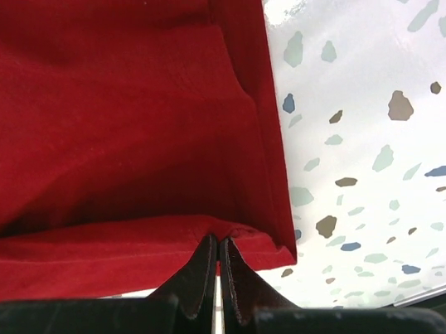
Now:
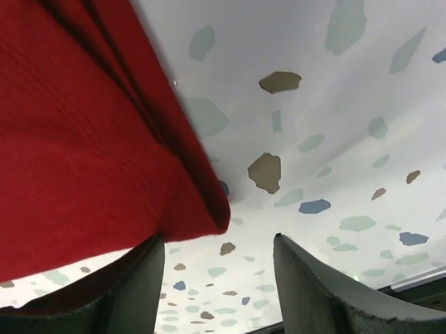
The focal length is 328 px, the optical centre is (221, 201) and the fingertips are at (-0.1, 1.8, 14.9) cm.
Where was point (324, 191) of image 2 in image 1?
[358, 236]
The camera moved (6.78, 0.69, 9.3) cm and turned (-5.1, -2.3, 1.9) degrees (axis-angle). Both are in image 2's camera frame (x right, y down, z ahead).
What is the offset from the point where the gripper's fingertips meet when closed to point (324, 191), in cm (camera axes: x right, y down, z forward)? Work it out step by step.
Same point in image 1: (358, 236)
Lens distortion: small
Without the rotation = (358, 236) rotated by (5.1, 2.3, -1.9) degrees = (374, 202)
Shift in x = 374 - 324 = 50 px
Pixels from centre = 374 - 221 = 153 px
Depth = (focal length × move right - pixels from centre × move ahead) / shift = (328 × 6.78 - 153 × 9.3) / 50 = (2223.84 - 1422.9) / 50 = 800.94 / 50 = 16.0 cm
Right of the camera = (x - centre x) × depth / focal length = (324 - 221) × 16.0 / 328 = 5.0 cm
Down from the camera = (y - centre y) × depth / focal length = (191 - 201) × 16.0 / 328 = -0.5 cm
Offset = (right, down, depth) - fingertips = (5.0, -0.5, 16.0) - (-0.1, 1.8, 14.9) = (5.1, -2.3, 1.1) cm
Between the fingers? no
